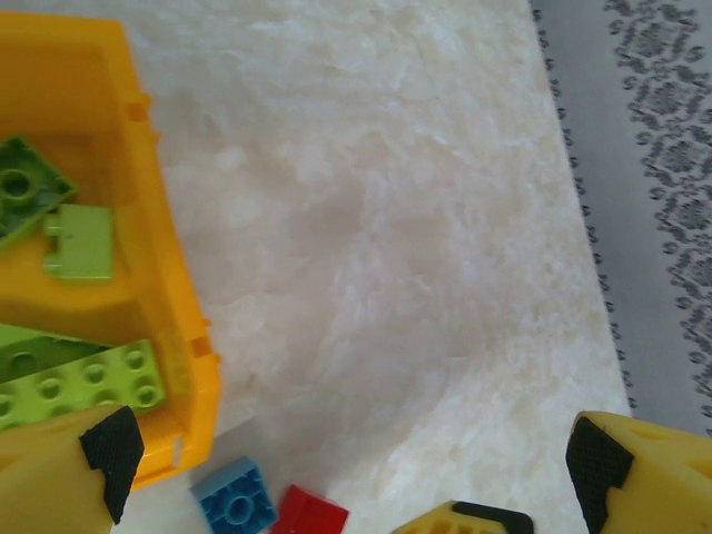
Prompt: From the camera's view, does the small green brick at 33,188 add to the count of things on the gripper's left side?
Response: yes

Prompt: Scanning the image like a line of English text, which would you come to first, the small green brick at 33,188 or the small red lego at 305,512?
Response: the small green brick

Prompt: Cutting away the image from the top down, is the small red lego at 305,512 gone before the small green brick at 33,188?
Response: no

